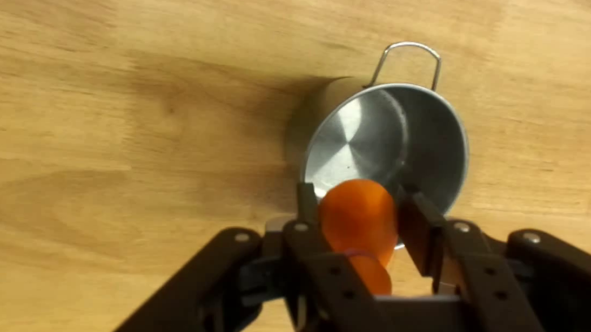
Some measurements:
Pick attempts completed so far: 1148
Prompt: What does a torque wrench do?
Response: It tightens a bolt or nut to a set amount of turning force.

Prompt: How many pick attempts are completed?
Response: 1148 pick attempts

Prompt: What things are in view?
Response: Metal pot, orange object, black gripper, wooden surface

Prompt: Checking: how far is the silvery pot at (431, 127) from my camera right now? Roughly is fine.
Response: The silvery pot at (431, 127) sits about 24 cm away.

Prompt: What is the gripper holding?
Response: It is holding a rounded orange object between its black fingers.

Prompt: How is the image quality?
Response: The scene is brightly lit but the picture is somewhat soft and blurry.

